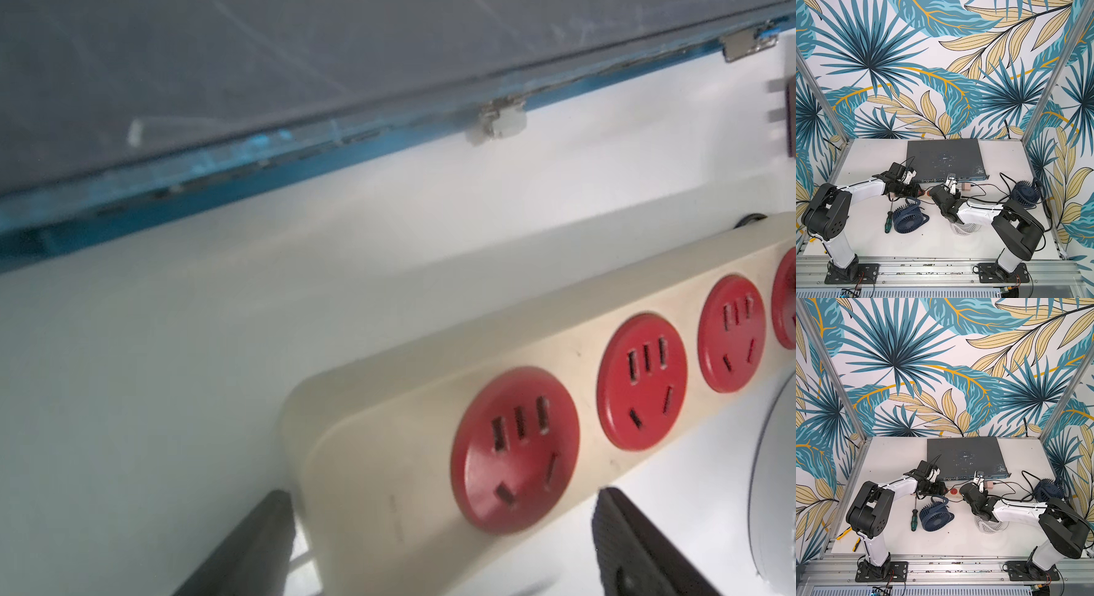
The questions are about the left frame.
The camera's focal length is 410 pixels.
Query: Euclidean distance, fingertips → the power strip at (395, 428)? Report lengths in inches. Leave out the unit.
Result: 1.0
